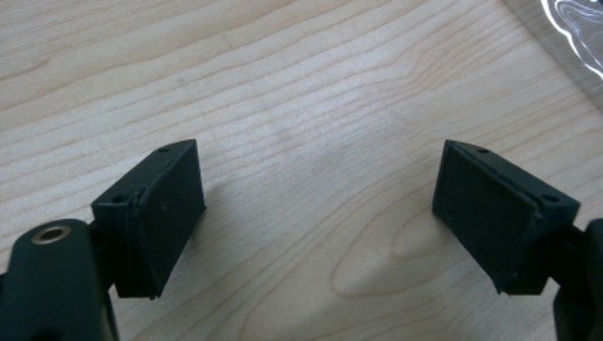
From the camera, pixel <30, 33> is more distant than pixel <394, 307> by 4.1 cm.
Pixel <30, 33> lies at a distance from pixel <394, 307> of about 17.9 cm.
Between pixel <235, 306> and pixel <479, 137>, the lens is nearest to pixel <235, 306>.
